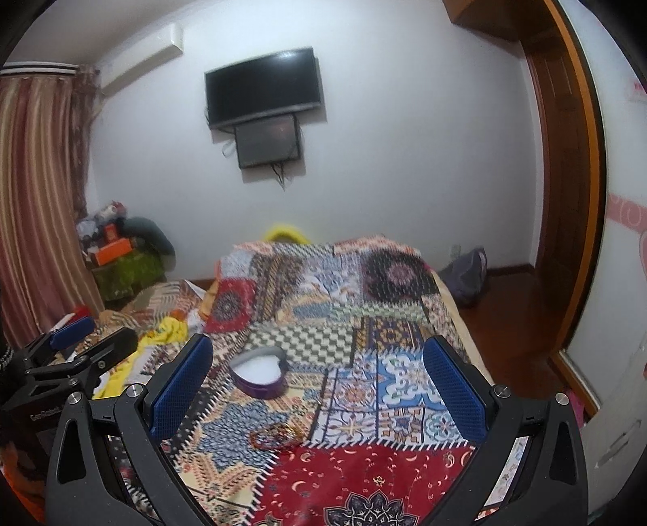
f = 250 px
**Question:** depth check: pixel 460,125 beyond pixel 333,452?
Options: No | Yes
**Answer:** Yes

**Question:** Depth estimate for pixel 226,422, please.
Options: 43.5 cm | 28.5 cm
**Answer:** 28.5 cm

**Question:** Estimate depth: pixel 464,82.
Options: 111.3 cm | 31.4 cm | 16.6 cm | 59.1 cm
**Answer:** 111.3 cm

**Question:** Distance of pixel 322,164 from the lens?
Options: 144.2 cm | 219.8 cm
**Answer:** 144.2 cm

